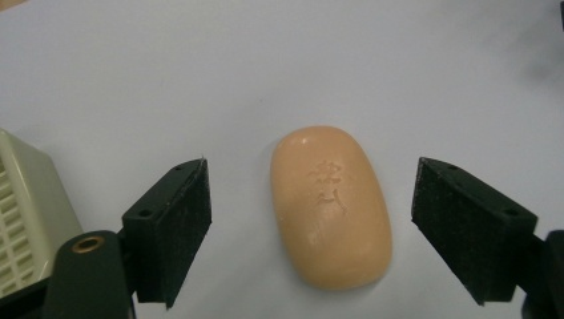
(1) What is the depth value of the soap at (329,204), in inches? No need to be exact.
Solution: 6 inches
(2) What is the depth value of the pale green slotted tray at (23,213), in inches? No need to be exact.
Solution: 6 inches
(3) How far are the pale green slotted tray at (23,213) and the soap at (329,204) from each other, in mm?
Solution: 151 millimeters
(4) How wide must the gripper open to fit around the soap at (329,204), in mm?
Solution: 57 millimeters
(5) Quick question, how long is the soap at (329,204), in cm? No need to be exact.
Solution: 9 centimeters
